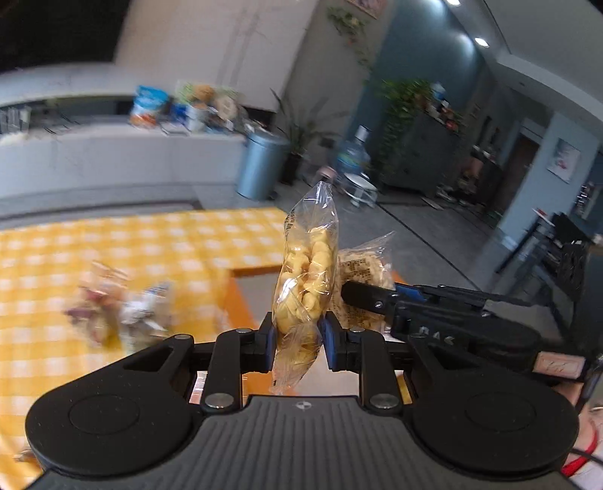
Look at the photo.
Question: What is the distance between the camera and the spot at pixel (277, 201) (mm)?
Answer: 1784 mm

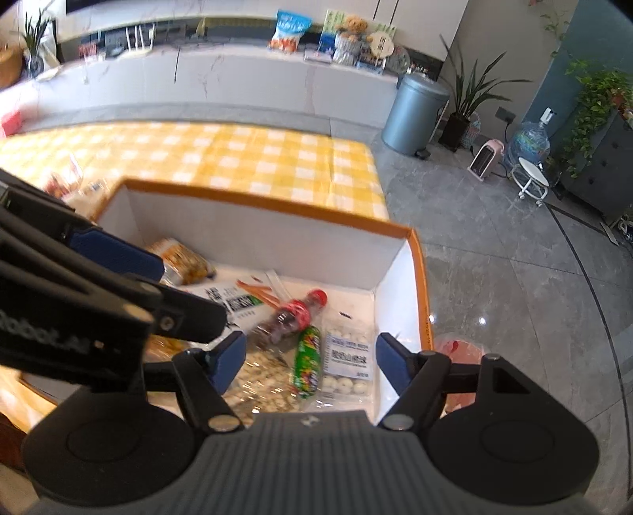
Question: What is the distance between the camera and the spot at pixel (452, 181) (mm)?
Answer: 1362 mm

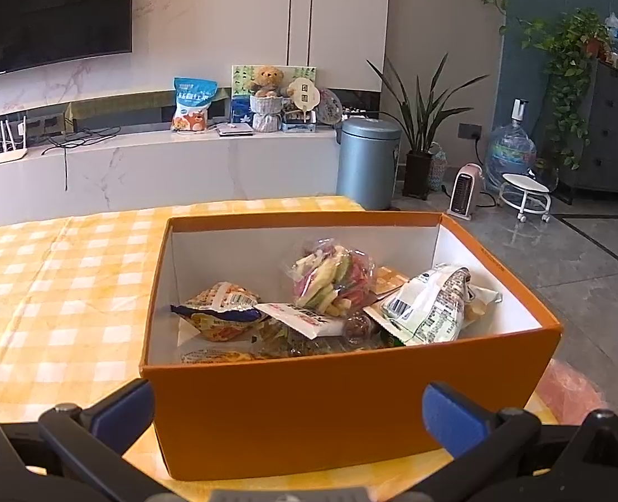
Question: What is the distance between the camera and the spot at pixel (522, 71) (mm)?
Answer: 2066 mm

